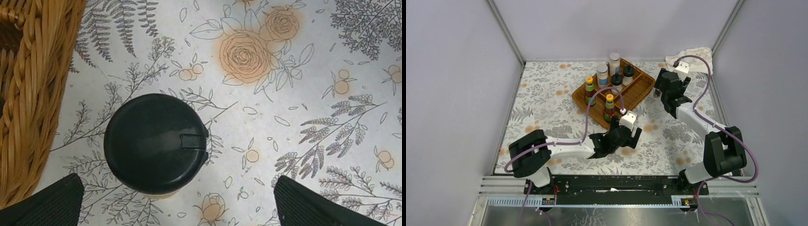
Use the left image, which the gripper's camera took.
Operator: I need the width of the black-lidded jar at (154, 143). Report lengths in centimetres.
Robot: 4 cm
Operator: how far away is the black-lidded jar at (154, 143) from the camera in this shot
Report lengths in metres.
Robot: 0.13 m
